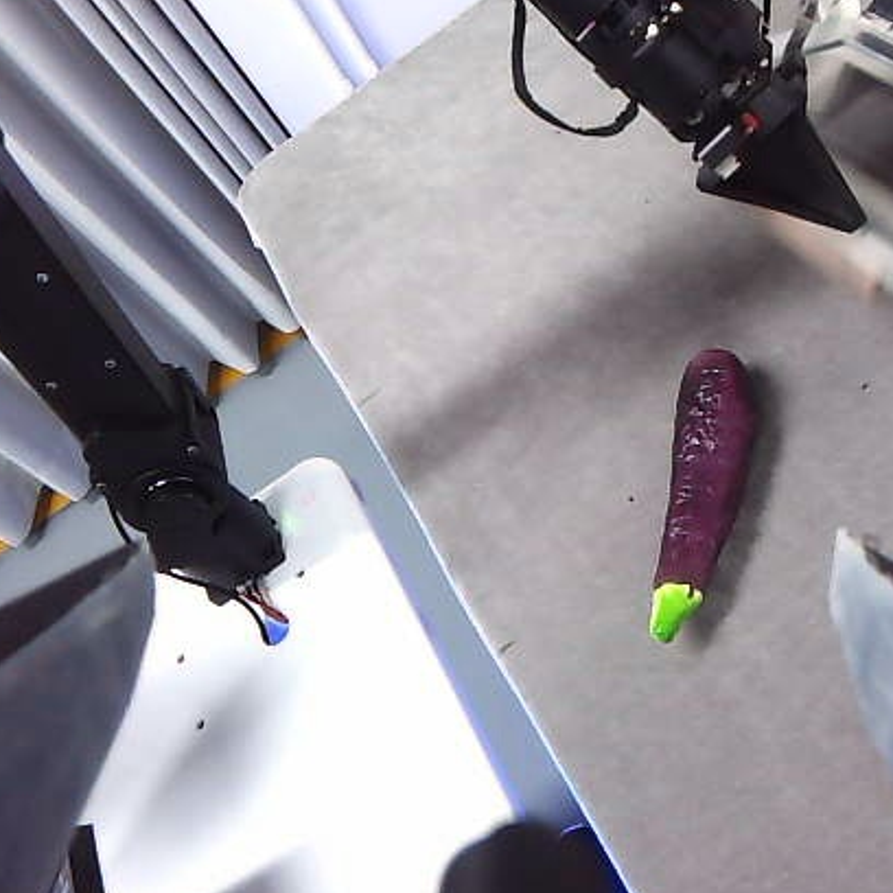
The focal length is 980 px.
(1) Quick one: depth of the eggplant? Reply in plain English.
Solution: The estimated depth of the eggplant from the camera is 534 mm.
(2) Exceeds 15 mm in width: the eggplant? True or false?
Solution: True.
